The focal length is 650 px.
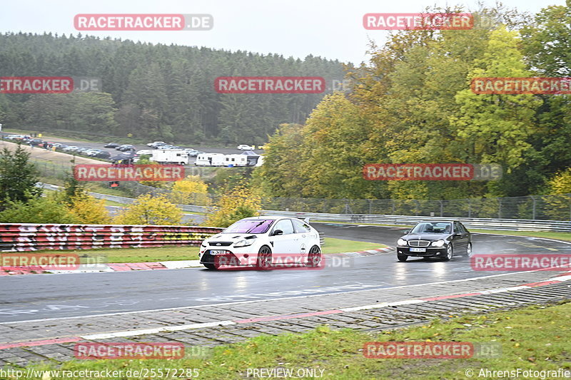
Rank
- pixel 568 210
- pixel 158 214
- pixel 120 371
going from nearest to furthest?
pixel 120 371 < pixel 158 214 < pixel 568 210

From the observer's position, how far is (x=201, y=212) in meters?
69.1

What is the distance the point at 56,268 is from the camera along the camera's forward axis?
17.7 metres

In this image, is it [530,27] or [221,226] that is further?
[530,27]

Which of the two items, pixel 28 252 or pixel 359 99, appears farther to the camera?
pixel 359 99

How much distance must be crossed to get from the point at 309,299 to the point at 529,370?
634cm

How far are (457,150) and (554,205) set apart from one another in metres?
14.0

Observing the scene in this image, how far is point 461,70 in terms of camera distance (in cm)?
5912

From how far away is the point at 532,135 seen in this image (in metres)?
58.0

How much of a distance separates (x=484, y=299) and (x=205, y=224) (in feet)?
82.1

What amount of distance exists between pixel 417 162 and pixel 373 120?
29.2 ft

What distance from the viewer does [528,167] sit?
192 feet

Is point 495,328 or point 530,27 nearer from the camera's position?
point 495,328

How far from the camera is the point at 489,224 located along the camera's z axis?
2064 inches

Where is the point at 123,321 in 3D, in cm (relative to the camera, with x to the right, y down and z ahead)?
(-223, 181, 902)

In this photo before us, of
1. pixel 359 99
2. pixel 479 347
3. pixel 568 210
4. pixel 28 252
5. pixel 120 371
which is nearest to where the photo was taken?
pixel 120 371

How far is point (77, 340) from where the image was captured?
744 cm

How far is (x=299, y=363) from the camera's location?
6328 millimetres

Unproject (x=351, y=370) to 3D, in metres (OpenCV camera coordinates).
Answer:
(0.60, 1.65, 5.98)

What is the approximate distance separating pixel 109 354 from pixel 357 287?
8.35m

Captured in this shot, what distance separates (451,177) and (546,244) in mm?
29409

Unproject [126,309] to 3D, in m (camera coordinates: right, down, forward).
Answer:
(-2.50, 1.88, 10.27)

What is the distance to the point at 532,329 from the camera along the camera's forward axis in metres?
8.09
